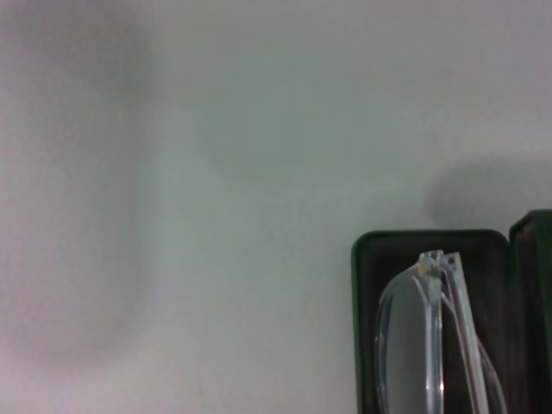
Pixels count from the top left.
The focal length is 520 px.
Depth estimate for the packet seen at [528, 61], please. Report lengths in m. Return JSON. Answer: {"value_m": null}
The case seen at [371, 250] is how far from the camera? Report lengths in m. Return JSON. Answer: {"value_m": 0.220}
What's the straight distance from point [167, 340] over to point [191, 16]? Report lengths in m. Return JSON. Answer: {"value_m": 0.149}
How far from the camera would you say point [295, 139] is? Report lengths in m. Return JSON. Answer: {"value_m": 0.240}
